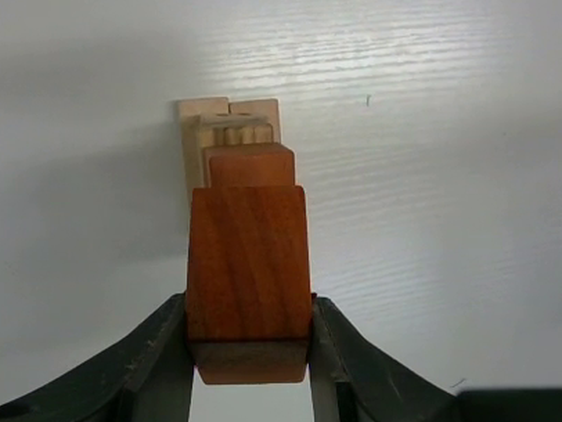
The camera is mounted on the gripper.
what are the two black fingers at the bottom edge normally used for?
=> gripping and holding objects
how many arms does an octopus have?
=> An octopus has eight arms.
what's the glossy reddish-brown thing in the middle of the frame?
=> It's a wooden block.
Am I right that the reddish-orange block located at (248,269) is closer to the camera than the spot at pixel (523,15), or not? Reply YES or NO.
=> YES.
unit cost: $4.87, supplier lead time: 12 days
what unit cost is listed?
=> The listed unit cost is $4.87.
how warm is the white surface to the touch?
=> I can't tell its temperature from a photo.
